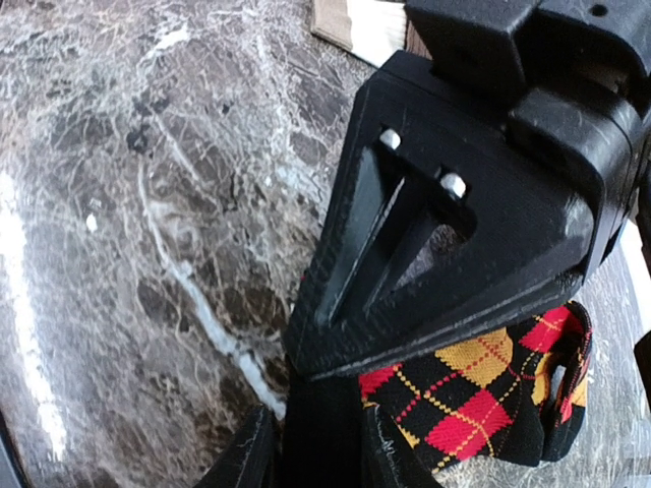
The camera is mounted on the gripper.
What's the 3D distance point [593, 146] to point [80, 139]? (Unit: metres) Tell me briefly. 0.132 m or so.
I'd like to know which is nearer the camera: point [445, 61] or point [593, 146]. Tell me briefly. Pretty sure it's point [593, 146].
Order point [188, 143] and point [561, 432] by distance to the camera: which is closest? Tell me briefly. Should be point [188, 143].
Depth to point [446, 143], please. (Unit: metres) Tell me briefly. About 0.067 m.
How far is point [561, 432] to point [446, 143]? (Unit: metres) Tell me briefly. Approximately 0.178 m.
